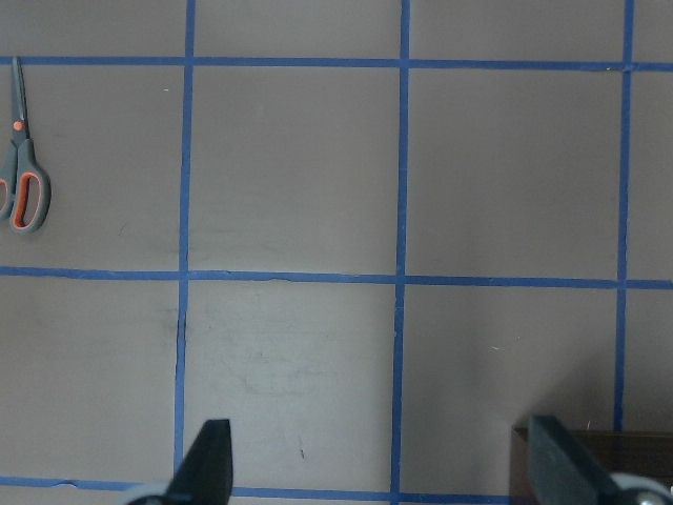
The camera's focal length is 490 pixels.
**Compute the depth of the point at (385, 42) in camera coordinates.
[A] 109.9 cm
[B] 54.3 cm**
[B]

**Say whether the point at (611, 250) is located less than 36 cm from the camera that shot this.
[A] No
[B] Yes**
[A]

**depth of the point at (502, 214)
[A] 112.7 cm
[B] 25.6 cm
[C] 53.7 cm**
[C]

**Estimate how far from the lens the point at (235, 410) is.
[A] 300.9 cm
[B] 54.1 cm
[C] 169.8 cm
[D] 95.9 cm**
[B]

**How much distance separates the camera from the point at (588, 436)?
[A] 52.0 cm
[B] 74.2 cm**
[A]

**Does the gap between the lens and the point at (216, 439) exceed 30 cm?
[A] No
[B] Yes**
[A]

